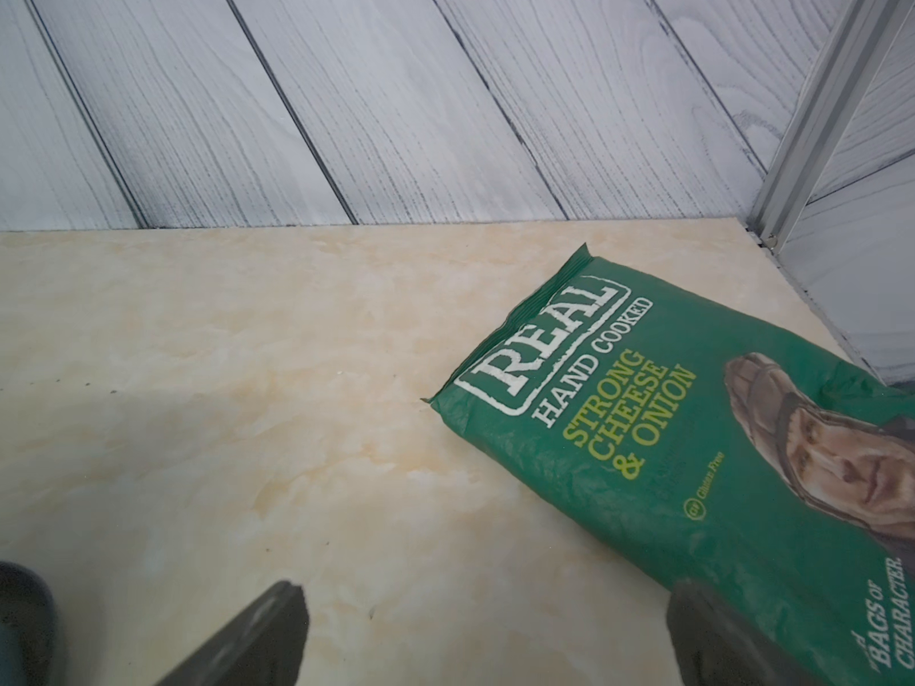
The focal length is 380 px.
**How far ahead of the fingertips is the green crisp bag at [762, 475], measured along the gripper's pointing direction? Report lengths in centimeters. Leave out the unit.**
7.3

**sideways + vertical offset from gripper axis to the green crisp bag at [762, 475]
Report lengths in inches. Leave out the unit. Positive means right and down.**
[4.9, 1.4]

